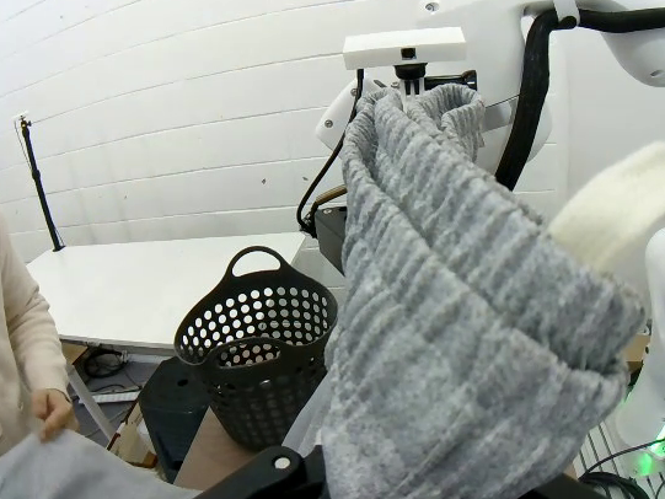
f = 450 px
Report the depth difference of pixel (52, 78) with respect to pixel (413, 401). (in m) Return JSON.
=> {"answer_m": 1.6}
How far off is pixel (102, 111) from pixel (609, 371) (m)? Return JSON.
=> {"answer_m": 2.0}
depth from camera for pixel (42, 54)
(in m) Return JSON.
=> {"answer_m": 1.6}
What's the straight distance from pixel (52, 78) over to pixel (225, 491) (m)? Return JSON.
=> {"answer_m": 2.2}
How far away does pixel (194, 253) sit from the point where this was shot (m)? Return JSON.
=> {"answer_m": 1.3}
Give the depth of pixel (102, 111) relative to the camera. (in m) Return JSON.
=> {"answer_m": 1.7}
Tell me how far it is between pixel (413, 401) and pixel (194, 253). (in m) Return JSON.
=> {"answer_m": 1.3}
